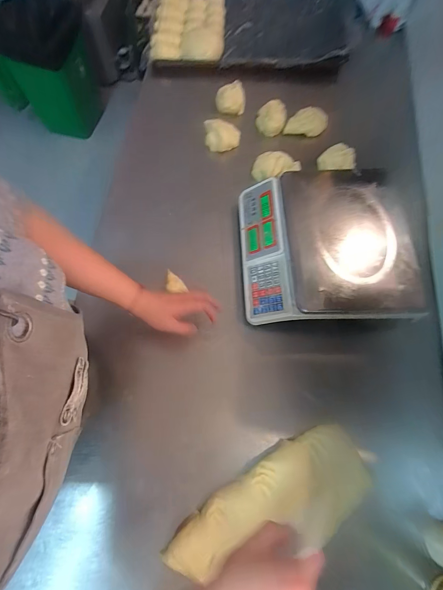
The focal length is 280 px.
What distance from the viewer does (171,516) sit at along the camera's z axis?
1.605 ft

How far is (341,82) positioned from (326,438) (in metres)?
1.12

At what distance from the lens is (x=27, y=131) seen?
3.570ft

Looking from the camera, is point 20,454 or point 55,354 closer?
point 20,454

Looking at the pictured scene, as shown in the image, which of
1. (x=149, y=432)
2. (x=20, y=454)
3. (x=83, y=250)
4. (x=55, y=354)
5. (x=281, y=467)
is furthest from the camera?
(x=149, y=432)

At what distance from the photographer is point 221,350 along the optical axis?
2.050 feet

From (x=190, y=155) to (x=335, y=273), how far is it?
1.937 ft

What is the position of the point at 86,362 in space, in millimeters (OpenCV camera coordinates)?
(-158, 79, 312)

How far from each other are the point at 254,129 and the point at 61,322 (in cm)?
88.9

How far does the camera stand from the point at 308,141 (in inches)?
36.31

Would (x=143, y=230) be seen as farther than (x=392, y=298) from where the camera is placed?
Yes

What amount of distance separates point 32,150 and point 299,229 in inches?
42.43

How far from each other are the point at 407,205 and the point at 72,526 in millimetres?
947

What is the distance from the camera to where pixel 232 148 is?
88.7cm

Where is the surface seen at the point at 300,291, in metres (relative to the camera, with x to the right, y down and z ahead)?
(0.154, -0.006, 0.569)

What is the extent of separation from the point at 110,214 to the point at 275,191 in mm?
475

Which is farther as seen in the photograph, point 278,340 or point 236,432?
point 278,340

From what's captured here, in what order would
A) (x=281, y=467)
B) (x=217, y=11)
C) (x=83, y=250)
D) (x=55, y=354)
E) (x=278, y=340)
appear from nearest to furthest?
1. (x=55, y=354)
2. (x=83, y=250)
3. (x=281, y=467)
4. (x=278, y=340)
5. (x=217, y=11)

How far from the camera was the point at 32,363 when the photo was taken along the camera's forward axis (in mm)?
226

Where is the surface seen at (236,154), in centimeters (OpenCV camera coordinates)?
(4.3, -44.1, 89.6)

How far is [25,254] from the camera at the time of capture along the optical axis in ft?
0.76

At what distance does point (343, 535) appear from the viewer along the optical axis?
65.1 centimetres

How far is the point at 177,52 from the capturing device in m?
1.29
